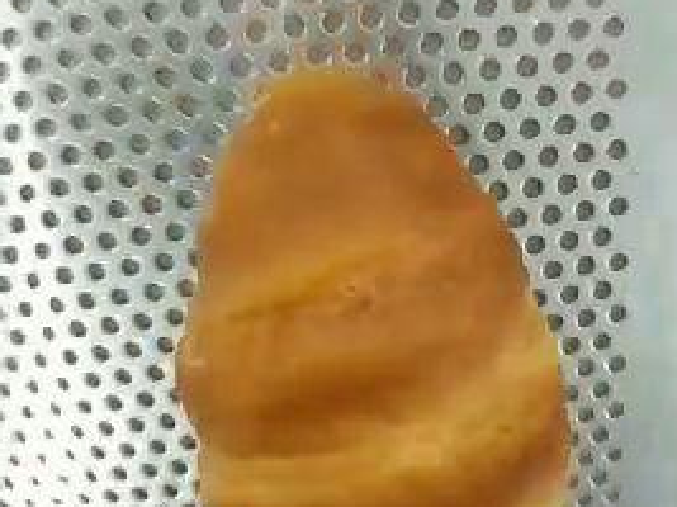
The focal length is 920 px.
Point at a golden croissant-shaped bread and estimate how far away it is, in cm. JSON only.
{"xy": [366, 358], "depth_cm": 9.7}
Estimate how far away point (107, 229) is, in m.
0.205
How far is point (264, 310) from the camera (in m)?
0.100
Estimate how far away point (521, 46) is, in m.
0.193
